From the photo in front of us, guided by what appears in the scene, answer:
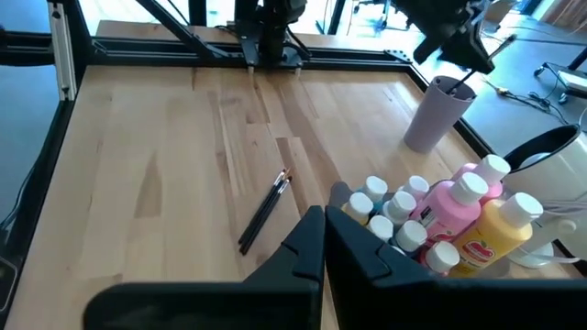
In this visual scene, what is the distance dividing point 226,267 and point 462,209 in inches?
10.54

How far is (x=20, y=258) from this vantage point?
0.31m

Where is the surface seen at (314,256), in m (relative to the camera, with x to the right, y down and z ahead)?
(0.003, 0.020, 0.067)

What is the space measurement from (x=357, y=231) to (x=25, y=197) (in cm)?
45.0

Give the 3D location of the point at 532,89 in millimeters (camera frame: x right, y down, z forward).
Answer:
(2271, -738, 2874)

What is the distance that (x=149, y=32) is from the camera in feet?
2.15

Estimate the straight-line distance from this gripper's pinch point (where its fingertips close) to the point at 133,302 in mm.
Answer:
81

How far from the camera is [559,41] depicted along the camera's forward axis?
397.3 cm

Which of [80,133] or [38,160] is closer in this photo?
[38,160]

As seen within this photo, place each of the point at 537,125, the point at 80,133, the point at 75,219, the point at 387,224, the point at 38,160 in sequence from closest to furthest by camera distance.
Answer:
the point at 387,224
the point at 75,219
the point at 38,160
the point at 80,133
the point at 537,125

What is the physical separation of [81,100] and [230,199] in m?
0.32

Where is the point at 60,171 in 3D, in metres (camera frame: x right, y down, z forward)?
(-0.321, 0.009, 0.394)

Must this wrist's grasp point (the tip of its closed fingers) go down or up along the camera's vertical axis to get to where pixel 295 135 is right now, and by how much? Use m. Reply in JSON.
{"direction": "up", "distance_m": 0.072}

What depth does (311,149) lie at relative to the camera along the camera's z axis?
1.697ft

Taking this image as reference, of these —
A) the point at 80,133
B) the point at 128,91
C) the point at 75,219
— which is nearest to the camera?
the point at 75,219

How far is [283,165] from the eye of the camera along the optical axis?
1.576 feet

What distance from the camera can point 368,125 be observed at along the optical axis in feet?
1.96

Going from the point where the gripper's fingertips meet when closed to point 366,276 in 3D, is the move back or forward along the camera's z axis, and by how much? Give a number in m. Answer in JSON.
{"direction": "back", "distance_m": 0.050}

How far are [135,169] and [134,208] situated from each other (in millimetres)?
67

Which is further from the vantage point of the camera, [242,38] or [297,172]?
[242,38]

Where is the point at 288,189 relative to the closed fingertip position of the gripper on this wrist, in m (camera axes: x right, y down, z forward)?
(-0.028, 0.018, 0.340)

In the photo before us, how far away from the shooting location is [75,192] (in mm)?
378

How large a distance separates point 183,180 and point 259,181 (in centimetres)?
10.7

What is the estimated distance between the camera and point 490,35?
3549 mm

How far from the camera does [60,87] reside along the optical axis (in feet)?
1.57

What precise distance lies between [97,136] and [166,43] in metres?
0.27
